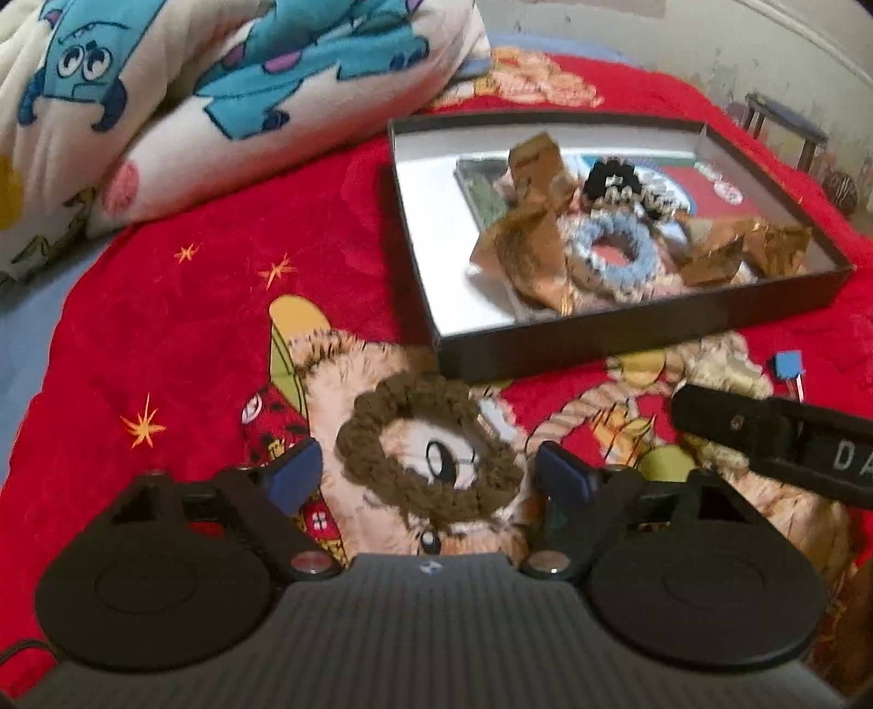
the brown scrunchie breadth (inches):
2.0
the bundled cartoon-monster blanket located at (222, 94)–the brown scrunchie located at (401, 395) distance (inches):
11.6
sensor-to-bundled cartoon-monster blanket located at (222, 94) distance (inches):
10.1
